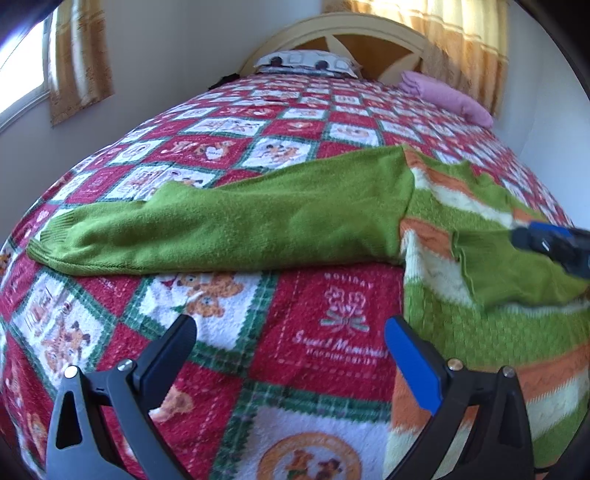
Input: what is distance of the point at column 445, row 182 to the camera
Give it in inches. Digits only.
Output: 9.2
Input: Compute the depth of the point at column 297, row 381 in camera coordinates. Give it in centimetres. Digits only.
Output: 10.1
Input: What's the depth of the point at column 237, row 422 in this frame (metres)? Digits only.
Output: 0.084
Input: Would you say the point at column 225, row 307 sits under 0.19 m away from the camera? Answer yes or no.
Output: yes
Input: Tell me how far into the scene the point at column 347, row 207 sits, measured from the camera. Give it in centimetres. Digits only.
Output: 17.1
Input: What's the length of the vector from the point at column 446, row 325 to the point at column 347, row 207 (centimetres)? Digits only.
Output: 11.5
